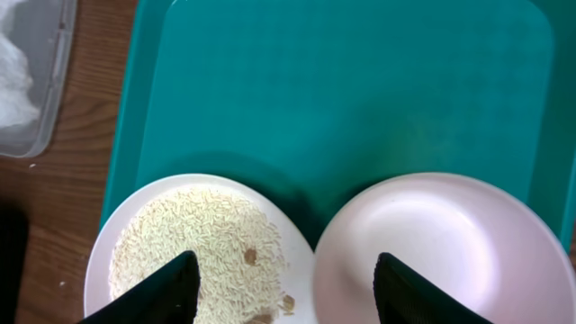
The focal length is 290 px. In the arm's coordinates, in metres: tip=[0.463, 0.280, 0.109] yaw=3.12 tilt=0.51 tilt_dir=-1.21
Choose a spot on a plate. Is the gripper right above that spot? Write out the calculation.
Plate: pixel (286, 236)
Where the gripper would land: (317, 217)
Error right in the image ≈ -0.019 m
Error up in the image ≈ -0.010 m
Image right, in the arm's axes = (cos(yaw), sin(yaw)) = (cos(3.12), sin(3.12)) = (-1.000, 0.022)
Image up, in the arm's axes = (-sin(yaw), cos(yaw)) = (-0.022, -1.000)
Move = error right * image right + error up * image up = -0.019 * (-1.000, 0.022) + (-0.010) * (-0.022, -1.000) = (0.019, 0.010) m
New position = tip + move = (0.463, 0.280) + (0.019, 0.010) = (0.482, 0.290) m
Length of the move = sqrt(0.019^2 + 0.010^2) = 0.021 m
Lined up (within 0.02 m)? 0.021 >= 0.02, so no
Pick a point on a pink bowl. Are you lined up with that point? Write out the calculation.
Pink bowl: pixel (441, 235)
Where the gripper would land: (317, 217)
Error right in the image ≈ 0.077 m
Error up in the image ≈ -0.007 m
Image right, in the arm's axes = (cos(yaw), sin(yaw)) = (cos(3.12), sin(3.12)) = (-1.000, 0.022)
Image up, in the arm's axes = (-sin(yaw), cos(yaw)) = (-0.022, -1.000)
Move = error right * image right + error up * image up = 0.077 * (-1.000, 0.022) + (-0.007) * (-0.022, -1.000) = (-0.077, 0.009) m
New position = tip + move = (0.463, 0.280) + (-0.077, 0.009) = (0.386, 0.289) m
Length of the move = sqrt((-0.077)^2 + 0.009^2) = 0.078 m
Lined up (within 0.02 m)? 0.078 >= 0.02, so no
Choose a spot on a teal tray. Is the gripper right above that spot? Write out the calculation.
Teal tray: pixel (342, 90)
Where the gripper would land: (317, 217)
Error right in the image ≈ 0.017 m
Error up in the image ≈ 0.087 m
Image right, in the arm's axes = (cos(yaw), sin(yaw)) = (cos(3.12), sin(3.12)) = (-1.000, 0.022)
Image up, in the arm's axes = (-sin(yaw), cos(yaw)) = (-0.022, -1.000)
Move = error right * image right + error up * image up = 0.017 * (-1.000, 0.022) + 0.087 * (-0.022, -1.000) = (-0.019, -0.087) m
New position = tip + move = (0.463, 0.280) + (-0.019, -0.087) = (0.444, 0.193) m
Length of the move = sqrt((-0.019)^2 + (-0.087)^2) = 0.089 m
Lined up (within 0.02 m)? 0.089 >= 0.02, so no
